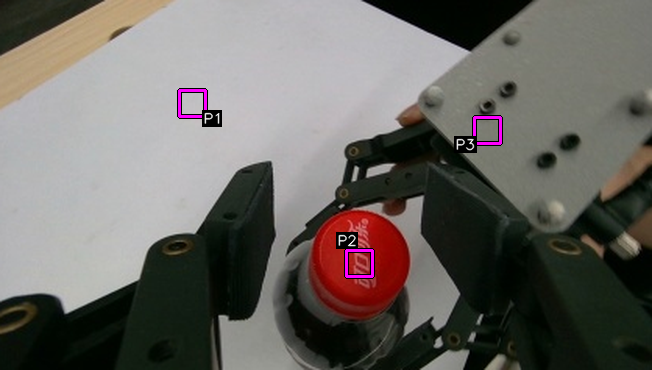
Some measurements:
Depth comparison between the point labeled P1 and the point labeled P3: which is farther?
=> The point labeled P1
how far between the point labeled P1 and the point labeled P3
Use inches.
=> 13.0 inches
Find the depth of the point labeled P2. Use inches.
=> 3.7 inches
